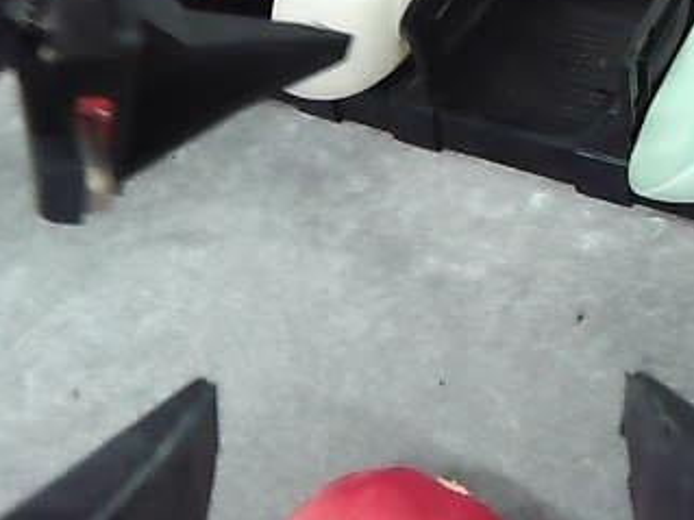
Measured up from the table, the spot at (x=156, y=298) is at 0 cm.
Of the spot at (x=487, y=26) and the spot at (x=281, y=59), the spot at (x=281, y=59) is higher.
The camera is 32 cm above the table.
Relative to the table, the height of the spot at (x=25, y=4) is 17 cm.
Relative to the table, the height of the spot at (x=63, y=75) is 16 cm.
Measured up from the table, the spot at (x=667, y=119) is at 5 cm.
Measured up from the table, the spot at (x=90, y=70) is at 16 cm.
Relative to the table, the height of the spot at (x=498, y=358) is 0 cm.
